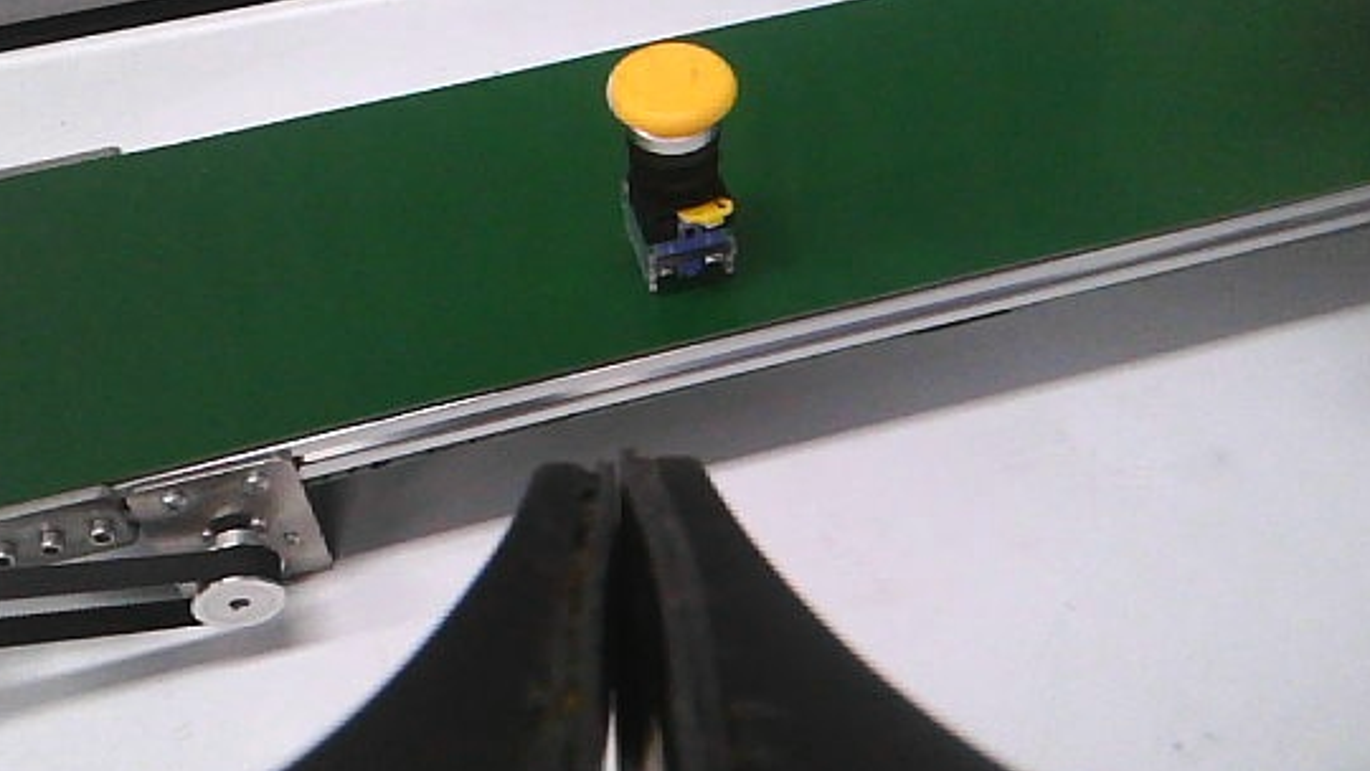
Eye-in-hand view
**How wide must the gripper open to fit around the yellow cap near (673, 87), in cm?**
3.7 cm

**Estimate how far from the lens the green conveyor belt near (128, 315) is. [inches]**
16.3 in

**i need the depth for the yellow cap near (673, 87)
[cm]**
35.9 cm

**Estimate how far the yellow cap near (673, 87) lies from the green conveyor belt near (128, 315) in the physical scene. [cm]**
19.9 cm

